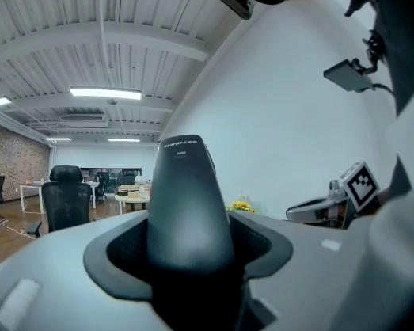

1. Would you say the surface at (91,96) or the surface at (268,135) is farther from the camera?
The surface at (91,96) is further.
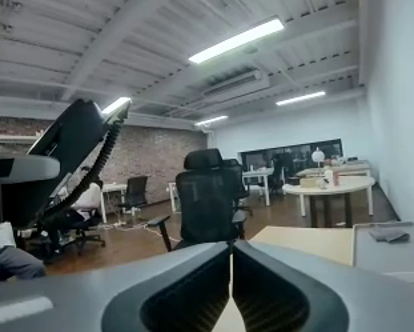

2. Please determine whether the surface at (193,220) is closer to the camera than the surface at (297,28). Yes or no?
yes
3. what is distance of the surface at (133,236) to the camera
It's roughly 134.9 inches from the lens.
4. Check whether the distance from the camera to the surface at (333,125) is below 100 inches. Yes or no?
no
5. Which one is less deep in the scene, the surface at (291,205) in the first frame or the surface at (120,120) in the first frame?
Should be the surface at (291,205) in the first frame.
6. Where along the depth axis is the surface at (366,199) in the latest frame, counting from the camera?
120.0 inches.
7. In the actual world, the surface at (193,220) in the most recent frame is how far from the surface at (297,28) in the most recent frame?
Roughly 109.9 inches.
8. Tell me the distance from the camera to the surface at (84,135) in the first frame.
123.4 inches or so.
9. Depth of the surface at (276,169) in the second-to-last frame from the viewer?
33.7 inches or so.
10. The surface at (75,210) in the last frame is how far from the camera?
I'd estimate 107.4 inches.
